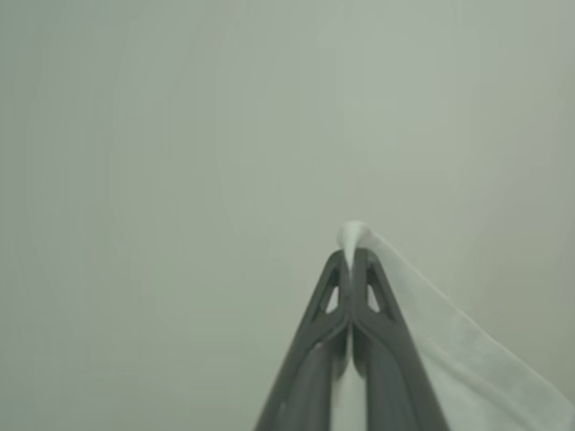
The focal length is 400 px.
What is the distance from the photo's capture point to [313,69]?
0.505 m

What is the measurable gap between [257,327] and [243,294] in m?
0.048

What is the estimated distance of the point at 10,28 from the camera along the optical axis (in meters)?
0.465

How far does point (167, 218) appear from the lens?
1.606 ft

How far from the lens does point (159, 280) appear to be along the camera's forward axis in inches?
19.09

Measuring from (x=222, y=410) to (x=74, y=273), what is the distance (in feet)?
0.803

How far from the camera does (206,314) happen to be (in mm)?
497

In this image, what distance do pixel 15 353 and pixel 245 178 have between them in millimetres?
316

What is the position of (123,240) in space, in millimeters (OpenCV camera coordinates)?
(-188, 30, 477)

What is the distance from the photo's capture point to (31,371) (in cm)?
44.1

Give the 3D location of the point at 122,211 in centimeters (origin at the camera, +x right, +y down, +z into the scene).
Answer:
(-18.8, -0.4, 47.8)

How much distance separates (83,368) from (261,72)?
1.331 ft

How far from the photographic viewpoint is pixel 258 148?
50.3 cm

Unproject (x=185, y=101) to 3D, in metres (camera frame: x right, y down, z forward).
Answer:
(-0.119, -0.135, 0.494)

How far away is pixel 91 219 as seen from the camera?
0.468m

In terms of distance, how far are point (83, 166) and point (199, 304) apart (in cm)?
20.5

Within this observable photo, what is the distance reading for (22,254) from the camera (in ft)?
1.461

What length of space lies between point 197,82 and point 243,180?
125 mm
